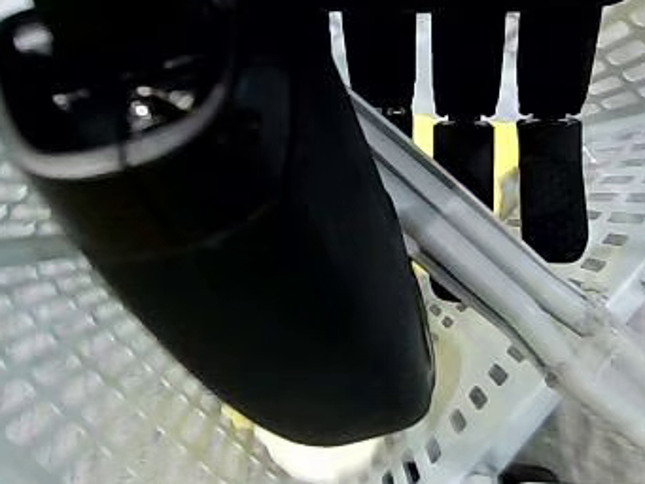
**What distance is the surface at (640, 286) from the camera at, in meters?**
It's 0.223 m away.

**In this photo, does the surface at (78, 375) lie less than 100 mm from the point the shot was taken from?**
nope

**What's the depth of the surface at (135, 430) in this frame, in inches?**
Roughly 11.0 in from the viewpoint.

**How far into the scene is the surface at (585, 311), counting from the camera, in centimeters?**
About 11.9 cm.

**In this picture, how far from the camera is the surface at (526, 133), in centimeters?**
It's about 12.5 cm away.

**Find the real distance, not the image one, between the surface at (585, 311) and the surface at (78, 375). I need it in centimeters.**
Straight line: 23.3 cm.

